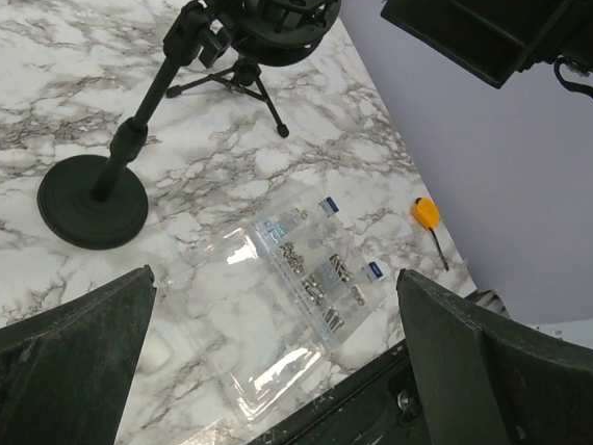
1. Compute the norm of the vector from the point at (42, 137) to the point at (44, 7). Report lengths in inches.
7.6 inches
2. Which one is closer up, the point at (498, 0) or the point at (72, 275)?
the point at (498, 0)
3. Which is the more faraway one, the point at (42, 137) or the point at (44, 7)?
the point at (44, 7)
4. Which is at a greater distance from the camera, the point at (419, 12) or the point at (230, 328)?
the point at (230, 328)
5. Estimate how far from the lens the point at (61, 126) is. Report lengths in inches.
18.0 inches
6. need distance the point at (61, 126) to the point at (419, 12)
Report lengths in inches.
16.0 inches
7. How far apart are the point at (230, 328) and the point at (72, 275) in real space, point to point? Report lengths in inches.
7.1 inches
